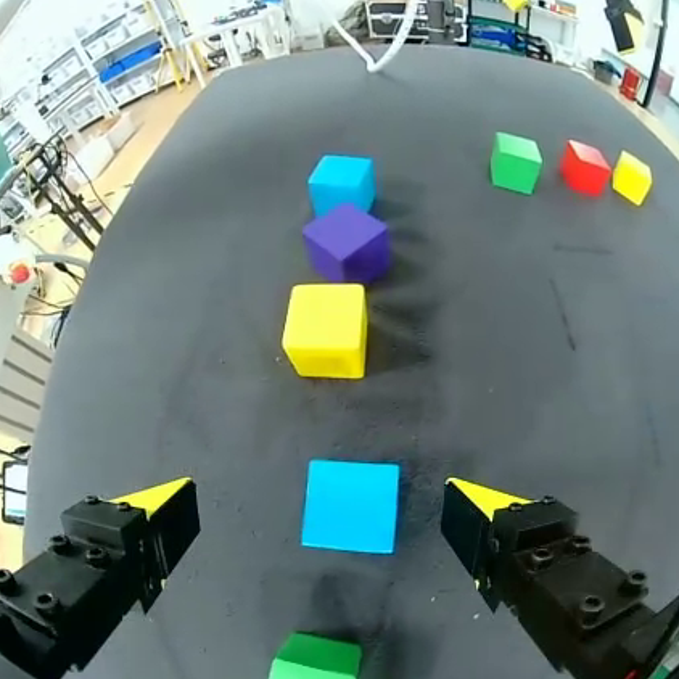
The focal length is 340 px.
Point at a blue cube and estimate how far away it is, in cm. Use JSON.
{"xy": [351, 496], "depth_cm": 10.3}
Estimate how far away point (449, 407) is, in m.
0.14
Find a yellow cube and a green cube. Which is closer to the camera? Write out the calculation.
Yellow cube: at (327, 316), depth ~ 13.1 cm
Green cube: at (517, 163), depth ~ 16.9 cm
Comparison: 13.1 < 16.9
Closer: yellow cube
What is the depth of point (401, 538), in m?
0.12
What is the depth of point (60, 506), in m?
0.14
